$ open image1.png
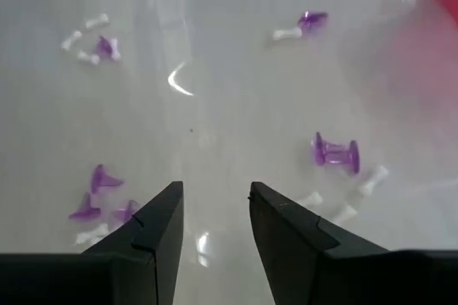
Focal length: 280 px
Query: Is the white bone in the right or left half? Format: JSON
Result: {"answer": "right"}
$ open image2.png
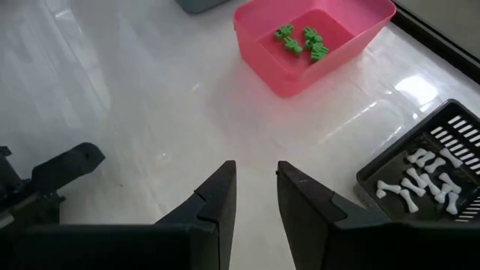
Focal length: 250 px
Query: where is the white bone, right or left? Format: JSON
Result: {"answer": "right"}
